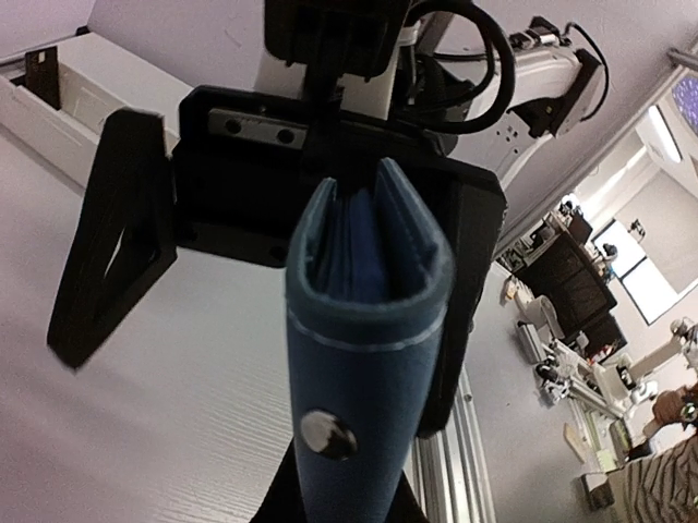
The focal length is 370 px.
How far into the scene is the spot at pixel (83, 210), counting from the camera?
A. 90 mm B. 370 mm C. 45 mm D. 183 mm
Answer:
A
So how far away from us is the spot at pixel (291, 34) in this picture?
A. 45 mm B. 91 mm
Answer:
B
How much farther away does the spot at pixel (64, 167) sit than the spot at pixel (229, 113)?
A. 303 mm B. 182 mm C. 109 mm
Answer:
B
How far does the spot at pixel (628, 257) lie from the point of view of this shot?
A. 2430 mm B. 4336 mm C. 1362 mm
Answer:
B
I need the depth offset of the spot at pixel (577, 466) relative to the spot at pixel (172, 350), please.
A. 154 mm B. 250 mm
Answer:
B
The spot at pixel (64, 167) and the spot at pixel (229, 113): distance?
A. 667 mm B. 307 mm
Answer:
B
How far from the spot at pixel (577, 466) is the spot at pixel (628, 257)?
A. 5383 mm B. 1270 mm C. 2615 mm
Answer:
A
